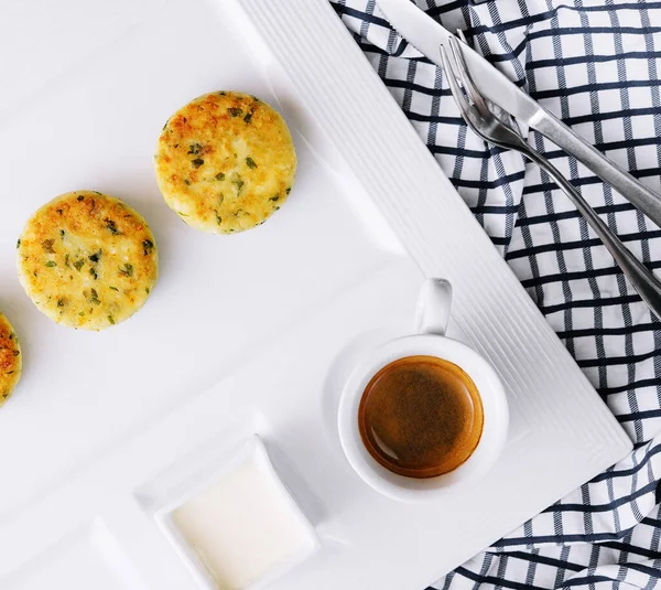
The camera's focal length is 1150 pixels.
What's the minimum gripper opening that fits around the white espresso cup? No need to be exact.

6 centimeters

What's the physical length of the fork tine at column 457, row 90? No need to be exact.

4 centimeters

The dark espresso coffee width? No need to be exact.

5 centimeters

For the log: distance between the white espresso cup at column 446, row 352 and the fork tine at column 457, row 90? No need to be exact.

11 centimeters

